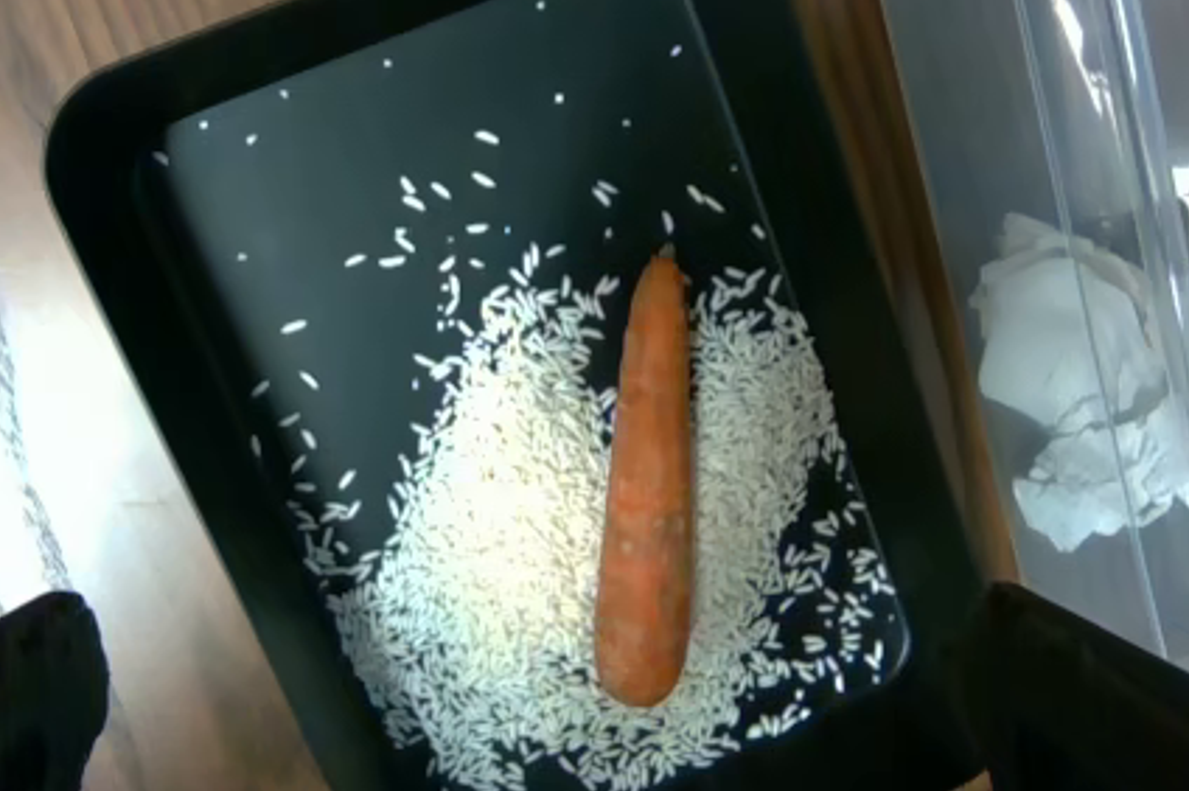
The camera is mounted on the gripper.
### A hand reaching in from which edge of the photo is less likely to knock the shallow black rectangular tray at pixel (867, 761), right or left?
Left

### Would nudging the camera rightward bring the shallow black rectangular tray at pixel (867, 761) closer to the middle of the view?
Yes

